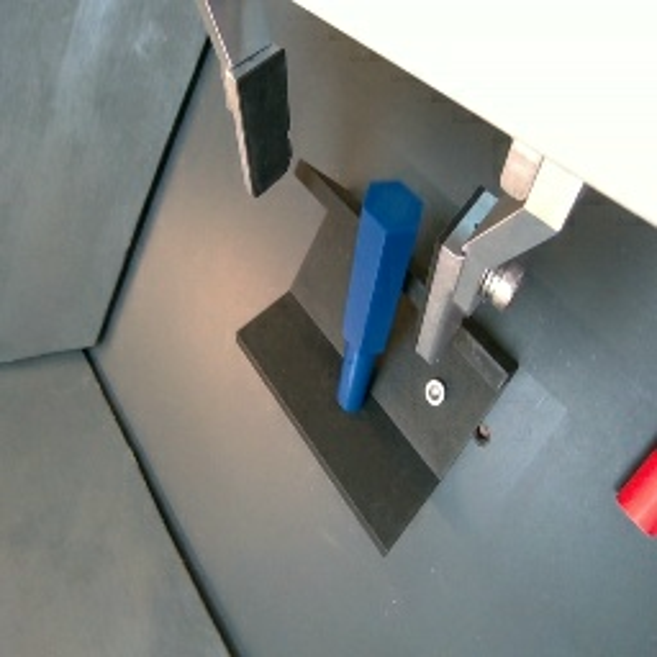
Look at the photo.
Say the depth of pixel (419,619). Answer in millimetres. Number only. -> 214
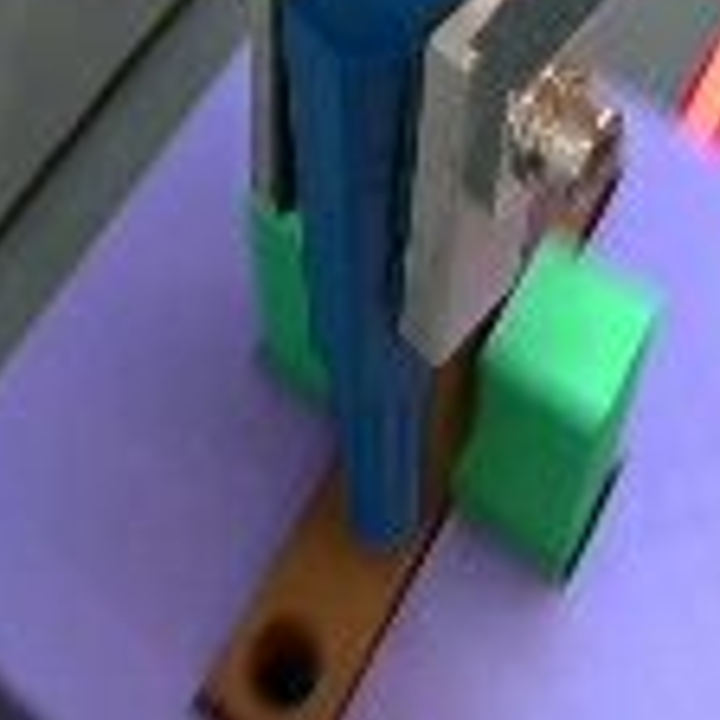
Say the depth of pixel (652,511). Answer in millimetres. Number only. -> 275
